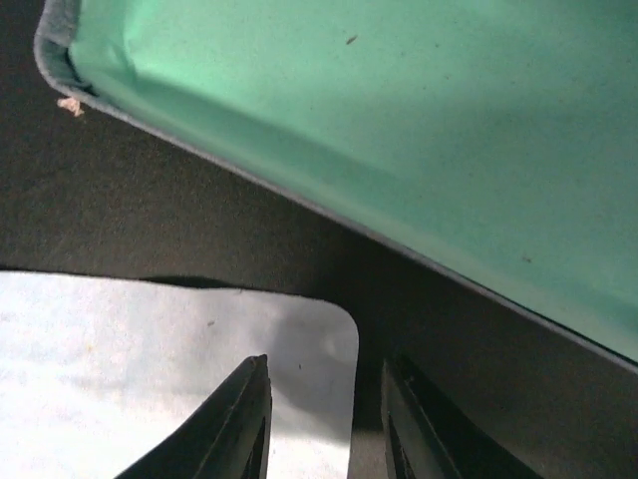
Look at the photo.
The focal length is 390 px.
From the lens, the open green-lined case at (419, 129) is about 3.6 inches away.
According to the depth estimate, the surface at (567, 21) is 3.4 inches from the camera.
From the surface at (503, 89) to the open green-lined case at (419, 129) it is 0.8 inches.
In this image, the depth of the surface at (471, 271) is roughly 3.6 inches.
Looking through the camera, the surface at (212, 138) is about 3.6 inches away.
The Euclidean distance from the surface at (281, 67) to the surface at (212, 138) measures 0.9 inches.
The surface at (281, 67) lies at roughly 3.6 inches from the camera.
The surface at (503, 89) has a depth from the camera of 3.5 inches.
